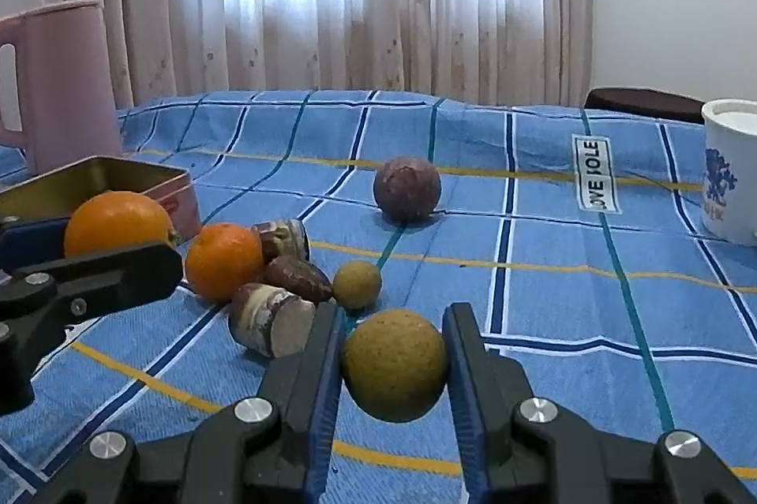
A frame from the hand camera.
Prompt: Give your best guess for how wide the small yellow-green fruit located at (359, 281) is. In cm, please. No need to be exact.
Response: 3 cm

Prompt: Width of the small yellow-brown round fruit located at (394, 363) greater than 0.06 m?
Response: nope

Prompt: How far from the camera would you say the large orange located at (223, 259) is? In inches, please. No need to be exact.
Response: 10 in

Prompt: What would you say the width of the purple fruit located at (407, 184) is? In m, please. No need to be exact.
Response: 0.05 m

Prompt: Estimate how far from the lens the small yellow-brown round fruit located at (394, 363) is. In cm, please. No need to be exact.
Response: 10 cm

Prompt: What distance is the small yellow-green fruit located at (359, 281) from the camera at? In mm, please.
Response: 255 mm

